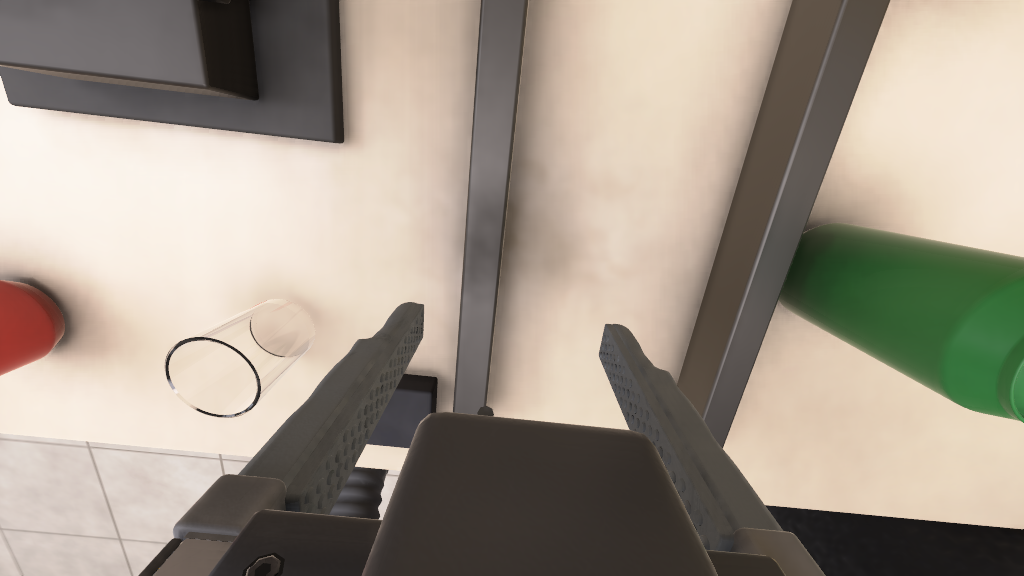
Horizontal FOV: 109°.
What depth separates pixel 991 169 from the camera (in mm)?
209

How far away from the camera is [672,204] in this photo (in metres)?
0.217

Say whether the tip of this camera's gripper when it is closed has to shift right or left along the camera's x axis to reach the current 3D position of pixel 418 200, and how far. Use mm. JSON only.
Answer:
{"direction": "left", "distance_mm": 56}

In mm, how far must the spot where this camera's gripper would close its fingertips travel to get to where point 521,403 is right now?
116

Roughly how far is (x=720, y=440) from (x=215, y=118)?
339 mm

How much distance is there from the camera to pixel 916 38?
188 millimetres

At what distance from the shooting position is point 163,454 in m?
1.277

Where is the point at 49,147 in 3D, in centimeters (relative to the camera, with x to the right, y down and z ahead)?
(-26.5, -8.1, 21.1)

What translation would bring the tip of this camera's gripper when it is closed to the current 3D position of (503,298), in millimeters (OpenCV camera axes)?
(-6, -12, 70)

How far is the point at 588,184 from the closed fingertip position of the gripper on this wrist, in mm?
102

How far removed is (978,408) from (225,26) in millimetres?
337

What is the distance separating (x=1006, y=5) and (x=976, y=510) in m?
0.359

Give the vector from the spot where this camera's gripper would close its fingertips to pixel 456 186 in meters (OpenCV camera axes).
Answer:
(-0.033, -0.079, 0.048)

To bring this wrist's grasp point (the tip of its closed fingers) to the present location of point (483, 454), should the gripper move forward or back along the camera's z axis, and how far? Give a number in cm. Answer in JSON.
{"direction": "back", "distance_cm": 12.6}

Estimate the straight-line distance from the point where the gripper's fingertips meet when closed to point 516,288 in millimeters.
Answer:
71

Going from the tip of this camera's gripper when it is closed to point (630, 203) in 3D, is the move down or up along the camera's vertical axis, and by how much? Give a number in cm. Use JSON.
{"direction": "up", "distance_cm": 6.9}

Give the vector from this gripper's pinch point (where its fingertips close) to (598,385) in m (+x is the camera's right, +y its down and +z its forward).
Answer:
(0.060, 0.049, 0.091)

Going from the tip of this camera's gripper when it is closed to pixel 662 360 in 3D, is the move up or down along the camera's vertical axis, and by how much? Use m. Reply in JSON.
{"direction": "down", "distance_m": 0.030}

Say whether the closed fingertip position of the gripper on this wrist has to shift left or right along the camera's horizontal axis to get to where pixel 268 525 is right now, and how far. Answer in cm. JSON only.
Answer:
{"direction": "left", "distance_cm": 3.6}

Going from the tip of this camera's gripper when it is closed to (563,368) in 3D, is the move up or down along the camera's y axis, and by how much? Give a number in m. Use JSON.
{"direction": "down", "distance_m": 0.037}
